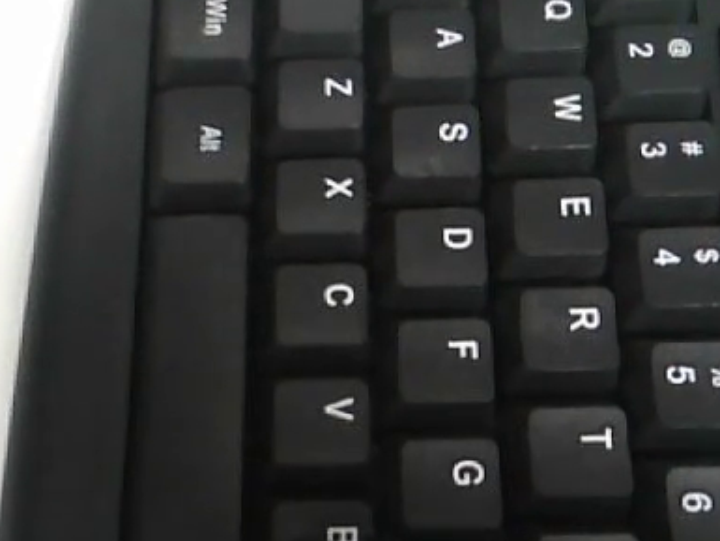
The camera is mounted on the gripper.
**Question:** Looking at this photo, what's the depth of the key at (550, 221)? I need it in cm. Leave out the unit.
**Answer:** 14.6

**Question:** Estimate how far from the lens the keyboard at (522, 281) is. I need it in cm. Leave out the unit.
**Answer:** 14.5

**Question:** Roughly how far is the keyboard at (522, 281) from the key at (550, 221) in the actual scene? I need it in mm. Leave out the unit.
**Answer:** 10

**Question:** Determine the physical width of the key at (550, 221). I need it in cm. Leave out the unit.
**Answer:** 1.7

